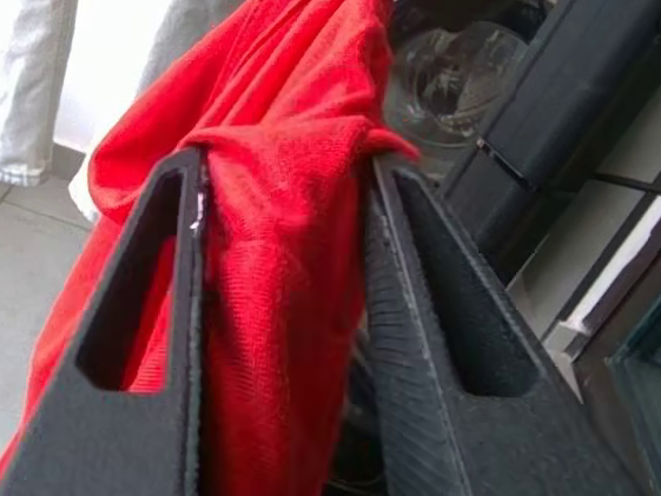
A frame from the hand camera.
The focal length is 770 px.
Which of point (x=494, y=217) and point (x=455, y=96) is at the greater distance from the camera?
point (x=455, y=96)
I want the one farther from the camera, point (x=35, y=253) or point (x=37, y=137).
point (x=35, y=253)
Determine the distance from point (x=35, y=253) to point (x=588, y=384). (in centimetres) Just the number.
108.3
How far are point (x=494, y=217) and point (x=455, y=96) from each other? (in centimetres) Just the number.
99.5
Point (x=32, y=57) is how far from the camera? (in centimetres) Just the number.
77.8
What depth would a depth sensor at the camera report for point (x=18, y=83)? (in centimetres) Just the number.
78.8
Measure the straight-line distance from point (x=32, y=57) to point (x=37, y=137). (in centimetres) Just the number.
9.7
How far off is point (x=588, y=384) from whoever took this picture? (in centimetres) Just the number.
160.5
